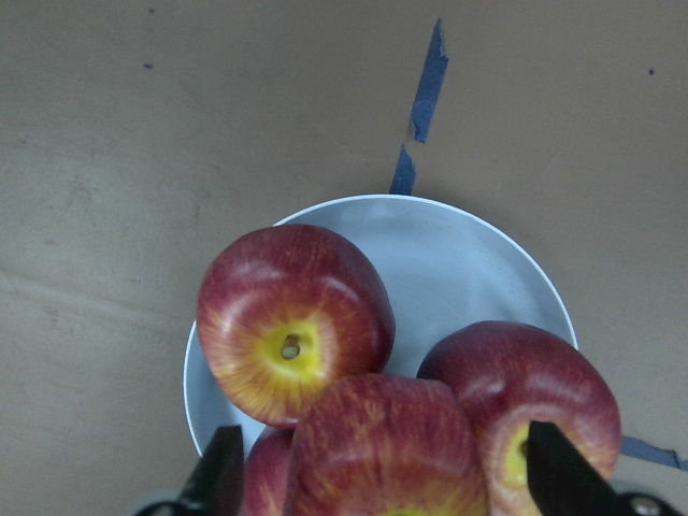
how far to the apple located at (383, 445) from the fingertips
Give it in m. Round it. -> about 0.04 m
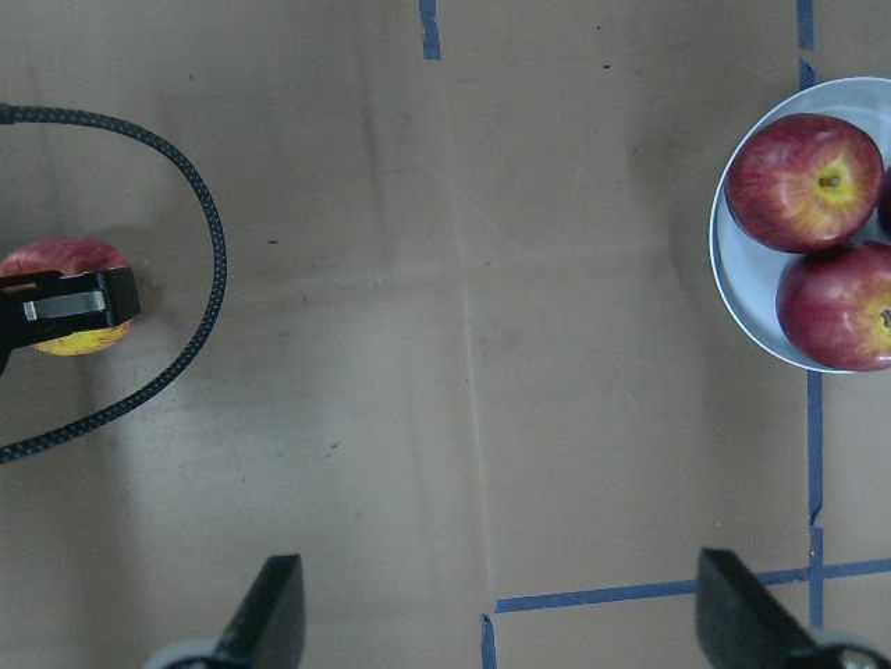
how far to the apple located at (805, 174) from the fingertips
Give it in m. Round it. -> about 0.30 m
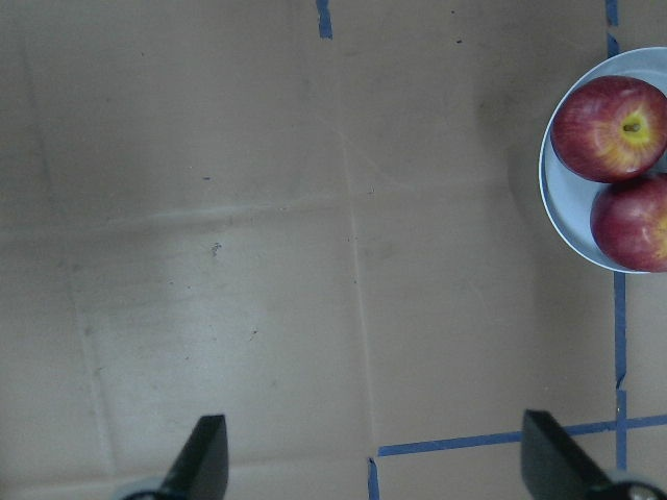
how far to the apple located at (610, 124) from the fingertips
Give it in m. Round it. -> about 0.30 m
